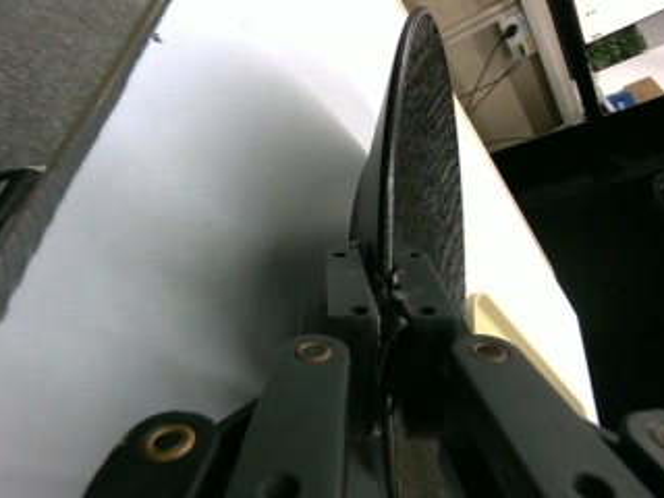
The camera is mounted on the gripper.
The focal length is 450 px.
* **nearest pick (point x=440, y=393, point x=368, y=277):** point x=440, y=393
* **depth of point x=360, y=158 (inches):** 10.0
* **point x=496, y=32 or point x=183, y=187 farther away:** point x=496, y=32
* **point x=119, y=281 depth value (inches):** 4.7
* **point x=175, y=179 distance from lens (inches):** 5.6
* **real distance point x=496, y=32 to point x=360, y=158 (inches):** 56.6
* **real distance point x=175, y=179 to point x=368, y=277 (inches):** 2.9
